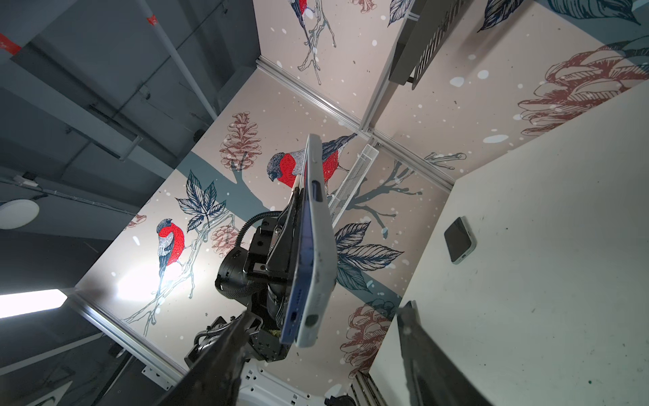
Q1. you need to point at the pale matte phone case at (318, 246) - up or down in your camera picture?
A1. up

Q2. What is the forward (approach-axis) distance from the jaw tips to the pale matte phone case at (318, 246)?
A2. 0.8 in

